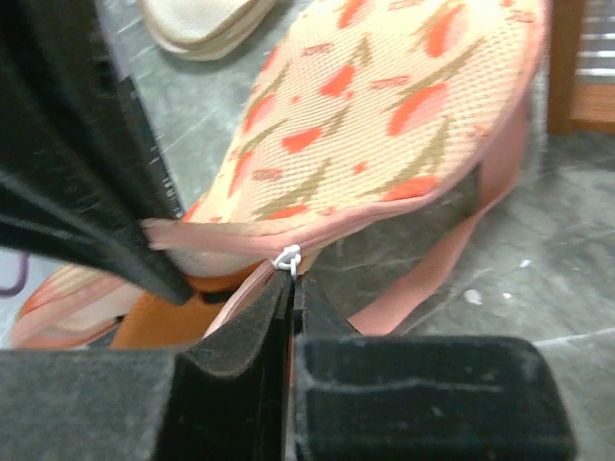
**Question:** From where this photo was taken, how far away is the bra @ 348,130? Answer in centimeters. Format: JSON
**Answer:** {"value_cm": 19.1}

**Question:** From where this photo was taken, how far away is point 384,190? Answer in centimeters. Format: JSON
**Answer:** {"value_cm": 16.1}

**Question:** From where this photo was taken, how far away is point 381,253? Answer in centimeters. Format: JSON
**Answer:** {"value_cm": 23.1}

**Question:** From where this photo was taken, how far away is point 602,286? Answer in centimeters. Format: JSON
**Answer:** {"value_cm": 17.9}

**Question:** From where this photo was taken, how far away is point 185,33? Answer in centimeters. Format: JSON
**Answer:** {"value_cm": 34.1}

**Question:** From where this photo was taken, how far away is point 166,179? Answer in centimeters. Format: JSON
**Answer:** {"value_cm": 33.1}

